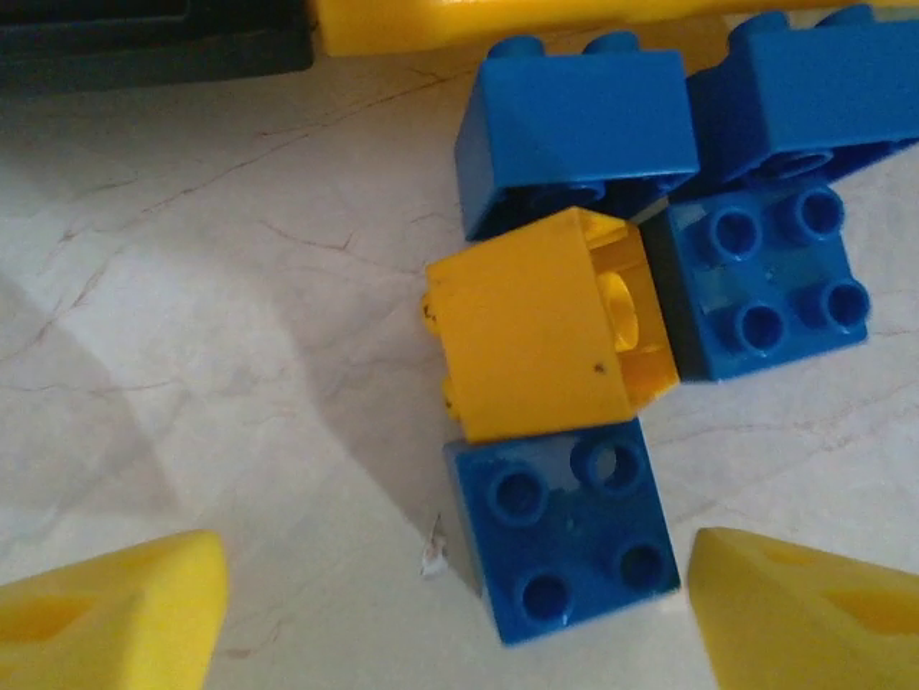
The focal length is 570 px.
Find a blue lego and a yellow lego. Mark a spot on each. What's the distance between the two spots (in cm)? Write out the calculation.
Blue lego: pixel (563, 513), depth: about 8.9 cm
Yellow lego: pixel (543, 315), depth: about 8.4 cm
Difference in the image plane: about 3.1 cm
Depth difference = 8.9 - 8.4 = 0.5 cm
Total distance = sqrt(difference in the image plane^2 + depth difference^2) = sqrt(3.1^2 + 0.5^2) = 3.1 cm
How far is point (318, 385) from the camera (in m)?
0.105
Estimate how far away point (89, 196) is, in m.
0.102
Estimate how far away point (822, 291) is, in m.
0.093
